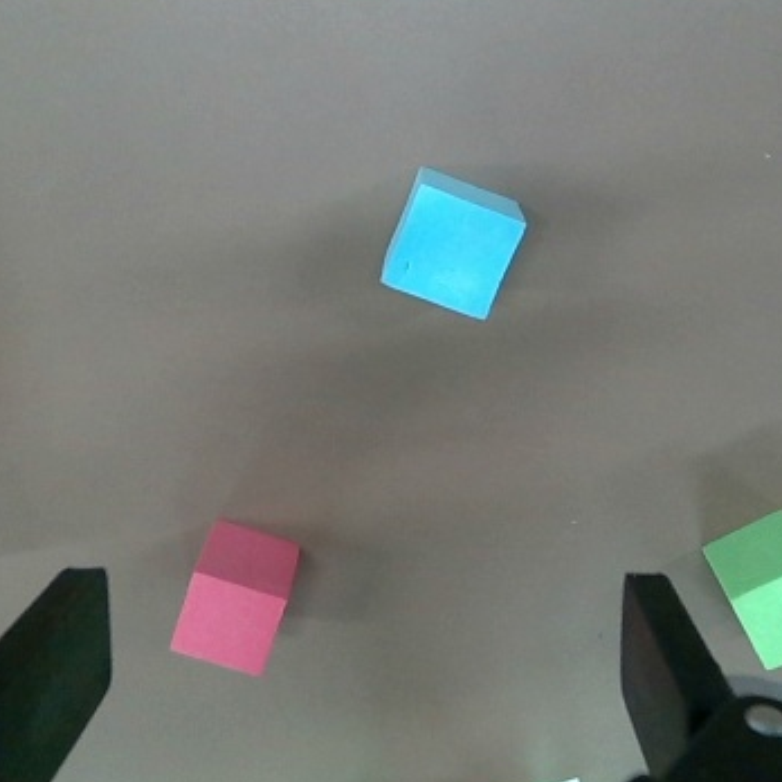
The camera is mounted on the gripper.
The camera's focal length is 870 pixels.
Query: Quick check: width of the crimson cube at (241, 596)?
Result: 6 cm
Query: What distance is the crimson cube at (241, 596) from the camera at?
Result: 53 cm
